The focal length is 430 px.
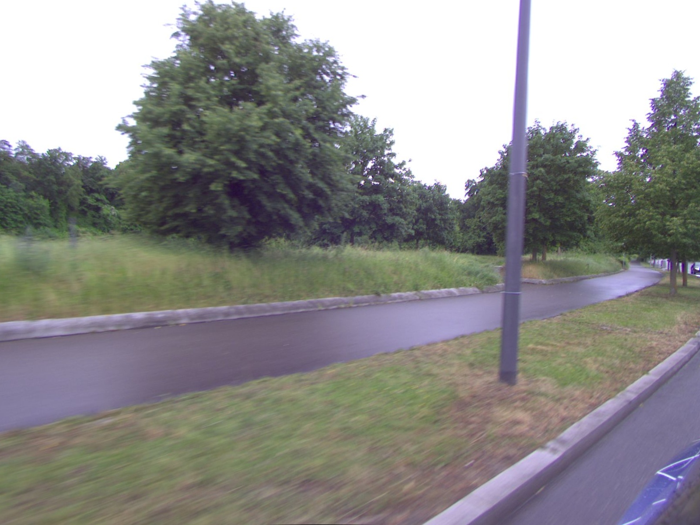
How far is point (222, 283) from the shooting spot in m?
9.04

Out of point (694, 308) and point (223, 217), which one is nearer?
point (223, 217)

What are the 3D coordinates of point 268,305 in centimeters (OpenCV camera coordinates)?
(-173, 87, 903)

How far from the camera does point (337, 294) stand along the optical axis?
35.4 ft

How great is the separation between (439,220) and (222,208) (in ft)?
117

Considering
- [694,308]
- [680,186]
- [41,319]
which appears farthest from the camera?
[680,186]

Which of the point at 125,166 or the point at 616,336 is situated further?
the point at 125,166

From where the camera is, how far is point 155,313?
7.36m

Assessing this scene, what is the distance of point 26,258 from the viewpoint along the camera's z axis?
6999 millimetres

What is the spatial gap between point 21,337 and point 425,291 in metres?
10.2

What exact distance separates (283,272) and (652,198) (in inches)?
553

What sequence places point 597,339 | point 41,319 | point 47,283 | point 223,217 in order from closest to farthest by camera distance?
point 41,319 → point 47,283 → point 597,339 → point 223,217

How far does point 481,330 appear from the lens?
8.00 meters

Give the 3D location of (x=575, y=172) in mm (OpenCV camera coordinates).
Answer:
(12587, -4865, 25121)

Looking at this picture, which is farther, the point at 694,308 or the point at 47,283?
the point at 694,308

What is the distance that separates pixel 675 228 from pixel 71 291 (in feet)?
59.0

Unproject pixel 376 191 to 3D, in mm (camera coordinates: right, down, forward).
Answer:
(1613, -4381, 27826)

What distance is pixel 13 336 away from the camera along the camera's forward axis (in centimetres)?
580

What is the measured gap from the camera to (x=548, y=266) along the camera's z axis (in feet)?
83.7

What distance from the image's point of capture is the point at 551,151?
86.2 ft

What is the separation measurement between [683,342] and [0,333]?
10830 mm

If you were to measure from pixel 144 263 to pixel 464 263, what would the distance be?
11723 mm

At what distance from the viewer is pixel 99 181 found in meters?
10.7
